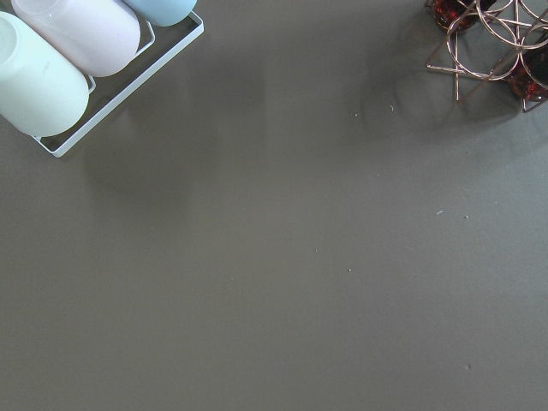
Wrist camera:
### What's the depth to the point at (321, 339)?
That's 41.5 cm.

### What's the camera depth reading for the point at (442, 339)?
The camera is 42.8 cm from the point at (442, 339).

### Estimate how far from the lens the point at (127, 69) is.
45.7 cm or so.

